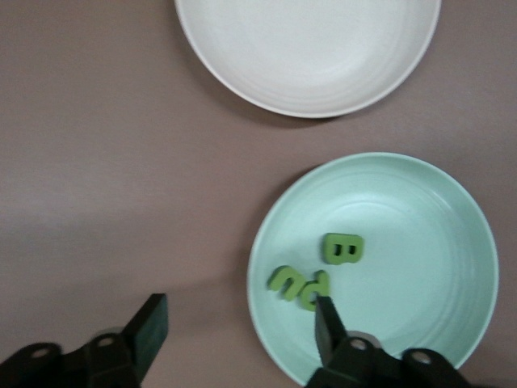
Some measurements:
Which vertical rule-of-thirds line is the mint plate @ <452, 202> farther from: left or right?
Answer:
Left
Would pulling the mint plate @ <452, 202> to the left bring it closer to the centre of the photo?
Answer:
Yes
